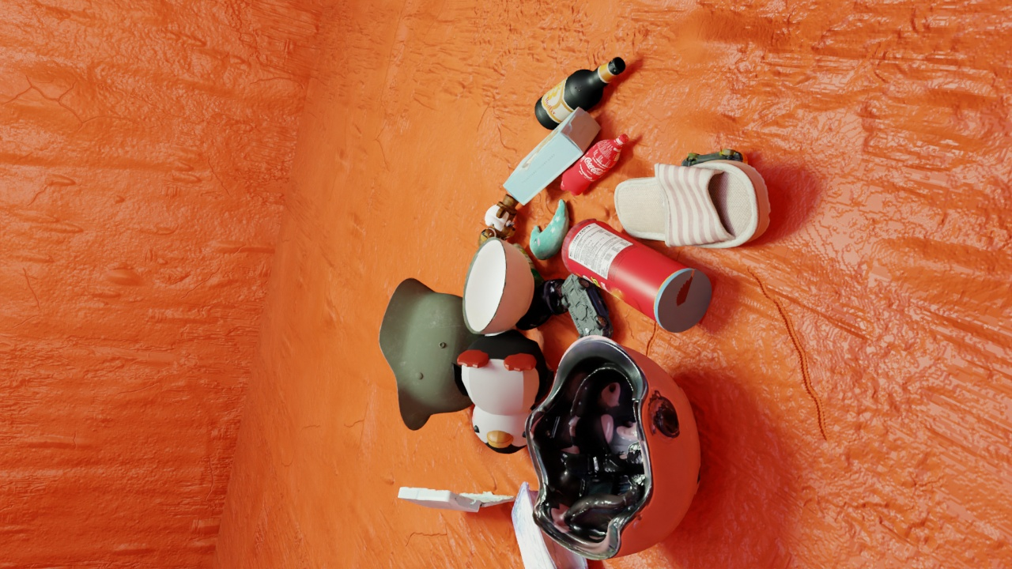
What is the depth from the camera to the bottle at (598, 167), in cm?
107.4
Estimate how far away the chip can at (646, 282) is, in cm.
94.3
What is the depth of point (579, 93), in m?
1.08
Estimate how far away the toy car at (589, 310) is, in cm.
104.3
